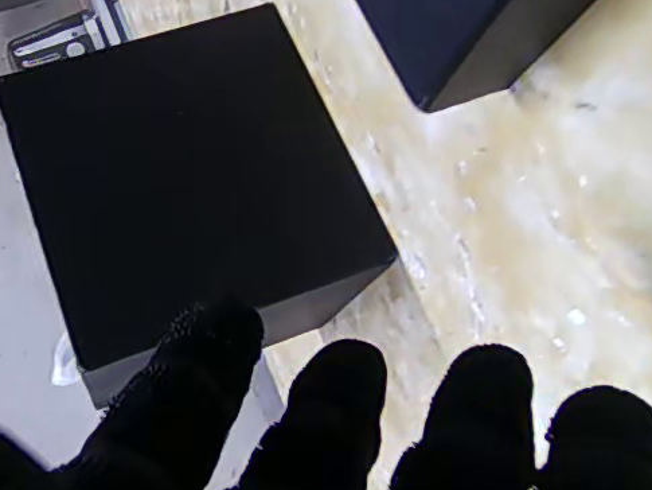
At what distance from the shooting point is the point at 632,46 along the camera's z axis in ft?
0.620

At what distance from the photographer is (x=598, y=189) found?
0.217 meters

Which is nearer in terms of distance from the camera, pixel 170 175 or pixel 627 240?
pixel 627 240

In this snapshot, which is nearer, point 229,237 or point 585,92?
point 585,92

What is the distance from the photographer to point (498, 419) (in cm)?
13.7

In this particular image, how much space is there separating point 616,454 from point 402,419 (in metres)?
0.281

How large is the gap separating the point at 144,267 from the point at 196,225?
0.030 metres

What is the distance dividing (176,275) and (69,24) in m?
0.613

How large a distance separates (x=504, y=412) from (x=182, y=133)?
0.230m

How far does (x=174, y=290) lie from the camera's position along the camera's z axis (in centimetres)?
30.8

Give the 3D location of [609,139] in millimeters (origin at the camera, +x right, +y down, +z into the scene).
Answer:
(72, -28, 207)

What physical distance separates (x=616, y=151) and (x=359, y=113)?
5.43 inches

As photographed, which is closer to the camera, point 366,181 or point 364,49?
point 364,49

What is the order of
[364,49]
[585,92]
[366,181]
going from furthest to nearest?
1. [366,181]
2. [364,49]
3. [585,92]

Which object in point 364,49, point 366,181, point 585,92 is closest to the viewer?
point 585,92

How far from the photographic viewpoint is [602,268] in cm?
22.8

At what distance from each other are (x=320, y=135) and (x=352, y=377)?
0.694 feet

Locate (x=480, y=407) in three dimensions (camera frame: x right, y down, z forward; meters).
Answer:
(0.026, 0.028, 0.140)

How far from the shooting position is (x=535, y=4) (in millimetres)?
180

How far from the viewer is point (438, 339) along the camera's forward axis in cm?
33.6

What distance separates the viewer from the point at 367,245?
33.9 cm

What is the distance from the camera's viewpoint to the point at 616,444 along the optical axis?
0.421ft

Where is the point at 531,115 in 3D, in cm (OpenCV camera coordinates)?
(5.9, -3.9, 23.0)
